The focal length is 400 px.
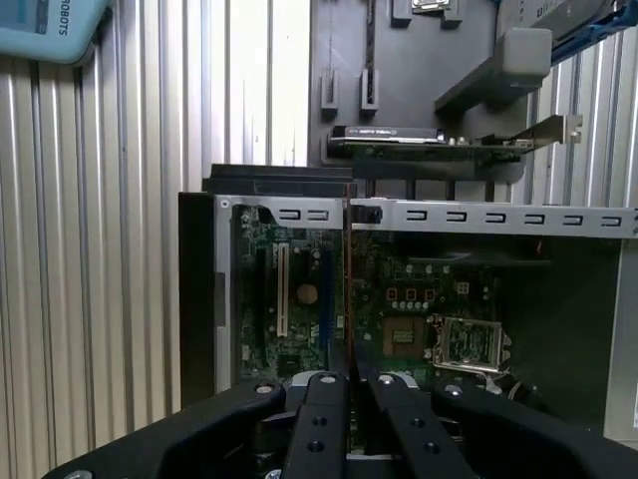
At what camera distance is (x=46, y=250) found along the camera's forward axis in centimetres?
38.1

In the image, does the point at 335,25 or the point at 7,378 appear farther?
the point at 7,378

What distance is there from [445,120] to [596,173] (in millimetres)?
164

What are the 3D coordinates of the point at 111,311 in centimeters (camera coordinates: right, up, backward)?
(-20.6, -6.7, -38.7)

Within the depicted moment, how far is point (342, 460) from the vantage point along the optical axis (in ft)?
0.26

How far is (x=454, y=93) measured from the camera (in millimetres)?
323

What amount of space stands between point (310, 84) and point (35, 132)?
26.7 cm

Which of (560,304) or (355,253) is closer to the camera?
(560,304)

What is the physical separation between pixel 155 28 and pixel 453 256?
1.111ft

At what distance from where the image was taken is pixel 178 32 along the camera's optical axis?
14.35 inches

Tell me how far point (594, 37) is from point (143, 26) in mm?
367

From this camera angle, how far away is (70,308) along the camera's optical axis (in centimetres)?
38.6

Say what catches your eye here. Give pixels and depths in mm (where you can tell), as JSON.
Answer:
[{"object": "ram", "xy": [346, 289]}, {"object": "expansion card", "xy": [429, 143], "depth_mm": 302}]

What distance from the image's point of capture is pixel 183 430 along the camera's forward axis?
9.1cm

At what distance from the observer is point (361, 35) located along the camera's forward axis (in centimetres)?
36.1

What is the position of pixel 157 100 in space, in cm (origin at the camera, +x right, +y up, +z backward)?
(-15.3, 13.6, -36.9)

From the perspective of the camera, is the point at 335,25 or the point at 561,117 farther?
the point at 335,25

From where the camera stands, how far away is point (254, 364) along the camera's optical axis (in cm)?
38.3
